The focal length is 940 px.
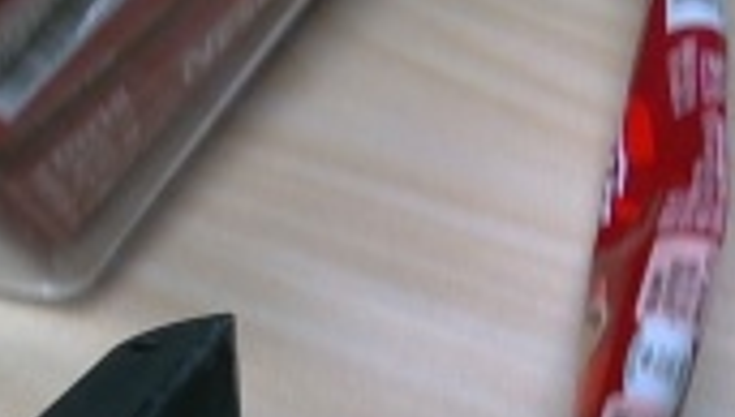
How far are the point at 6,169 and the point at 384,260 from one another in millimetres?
58

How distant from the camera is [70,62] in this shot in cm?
13.3

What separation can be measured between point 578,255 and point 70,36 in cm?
8.2

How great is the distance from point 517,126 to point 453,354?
48 mm

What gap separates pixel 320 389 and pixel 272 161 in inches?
1.80

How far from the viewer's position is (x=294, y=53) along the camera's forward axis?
186mm

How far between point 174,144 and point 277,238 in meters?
0.022

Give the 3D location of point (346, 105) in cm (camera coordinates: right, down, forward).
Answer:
(-0.3, -1.9, 17.7)

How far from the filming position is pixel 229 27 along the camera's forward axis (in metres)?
0.158

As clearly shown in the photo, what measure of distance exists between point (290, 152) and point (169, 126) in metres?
0.024

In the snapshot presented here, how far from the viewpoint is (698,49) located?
0.150 meters

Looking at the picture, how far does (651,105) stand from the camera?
154mm

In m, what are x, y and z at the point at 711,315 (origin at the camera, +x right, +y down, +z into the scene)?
(0.055, 0.017, 0.144)

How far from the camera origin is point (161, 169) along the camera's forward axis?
0.521ft

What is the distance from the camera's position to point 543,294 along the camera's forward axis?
14.9 cm

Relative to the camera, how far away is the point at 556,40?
18.2 cm

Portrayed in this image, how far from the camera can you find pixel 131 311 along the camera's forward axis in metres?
0.155

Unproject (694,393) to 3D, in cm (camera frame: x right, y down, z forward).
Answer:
(5.0, 2.8, 13.7)
